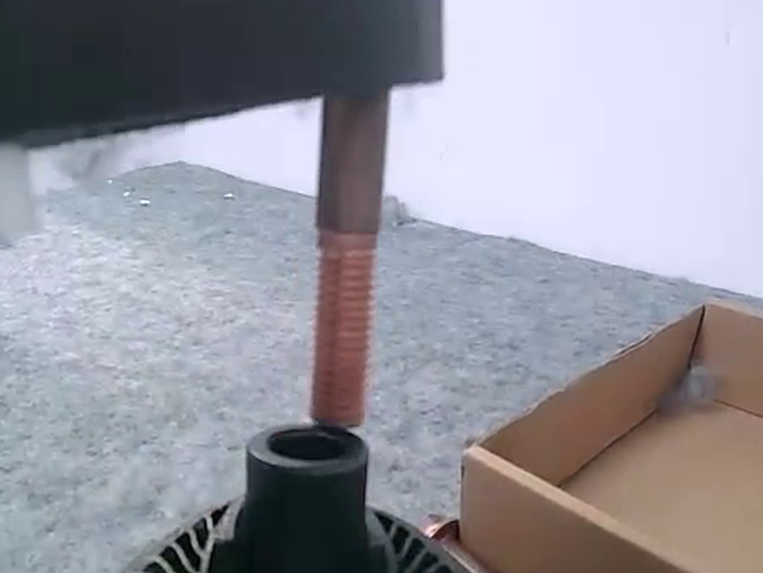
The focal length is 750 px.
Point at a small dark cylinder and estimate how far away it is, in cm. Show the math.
Position in the image: (302, 532)
Opposite edges: (245, 552), (367, 552)
Apparent size = 367 − 245 = 122 px
True size ≈ 1.8 cm
Depth = focal length × true size ÷ apparent size = 750 × 1.8 ÷ 122 = 11.1 cm
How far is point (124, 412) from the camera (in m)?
0.31
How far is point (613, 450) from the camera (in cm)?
27.7
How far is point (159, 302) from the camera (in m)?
0.41
